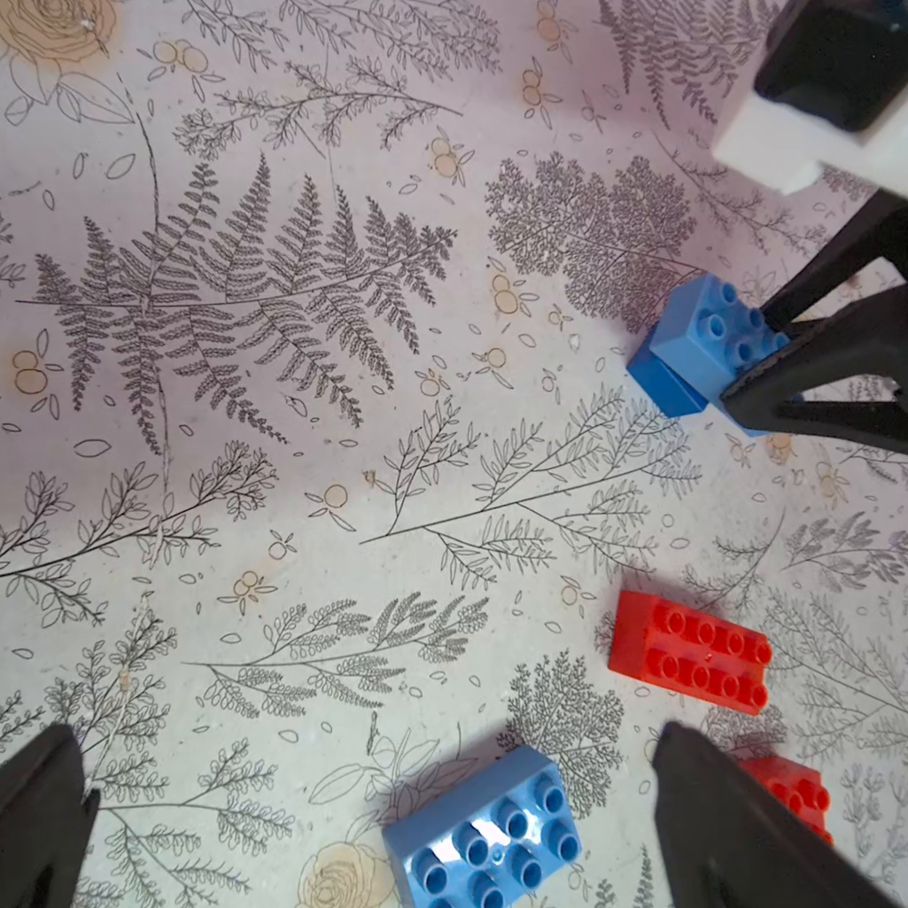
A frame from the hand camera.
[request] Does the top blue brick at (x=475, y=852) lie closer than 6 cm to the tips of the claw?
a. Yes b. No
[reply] b.
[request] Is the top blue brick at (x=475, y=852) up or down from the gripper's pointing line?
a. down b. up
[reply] a.
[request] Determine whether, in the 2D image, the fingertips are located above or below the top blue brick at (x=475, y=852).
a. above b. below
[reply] a.
